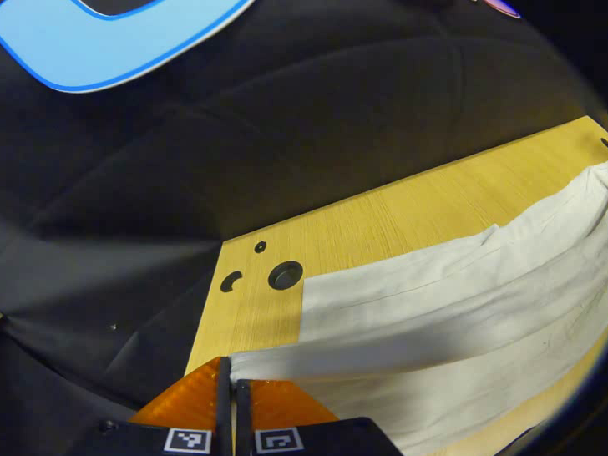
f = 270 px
**Question:** Need depth of the surface at <443, 152> from the camera. Give it in centimeters. Answer in JSON.
**Answer:** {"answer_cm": 37.6}

**Question:** Distance from the wooden table located at <367, 220> to the surface at <270, 108>? Give it in centimeters. Answer in JSON.
**Answer:** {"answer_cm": 23.6}

**Question:** In this picture, how far from the camera is the surface at <270, 108>? Give it in centimeters. Answer in JSON.
**Answer:** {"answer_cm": 27.1}

**Question:** I'd like to know the distance between the surface at <394, 296> and the surface at <57, 176>. Give it in centimeters. Answer in JSON.
**Answer:** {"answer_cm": 48.7}

**Question:** Check whether the distance from the camera to the wooden table located at <367, 220> exceeds 20cm. Answer in JSON.
**Answer:** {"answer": true}

**Question:** 10cm: is the surface at <394, 296> farther than that from the camera? Answer in JSON.
**Answer:** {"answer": true}

**Question:** Which is closer to the camera if you compare the surface at <105, 289> and the surface at <57, 176>? Answer in JSON.
**Answer:** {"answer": "surface at <57, 176>"}

**Question:** Does the surface at <155, 192> lie beyond 20cm of the camera? Answer in JSON.
**Answer:** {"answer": true}

